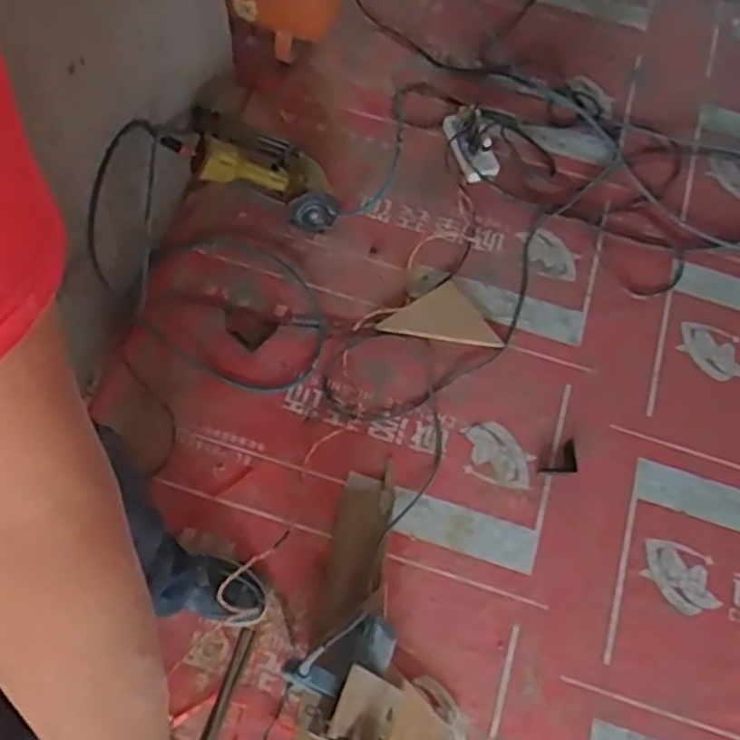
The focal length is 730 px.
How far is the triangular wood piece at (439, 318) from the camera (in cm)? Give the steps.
Opposite edges: (375, 325), (503, 344)
Physical size: about 27.4 cm
Size in pixels = sqrt((503 - 375)^2 + (344 - 325)^2) = 129 px
Distance = focal length * physical size / size in pixels = 730 * 27.4 / 129 = 155.1 cm
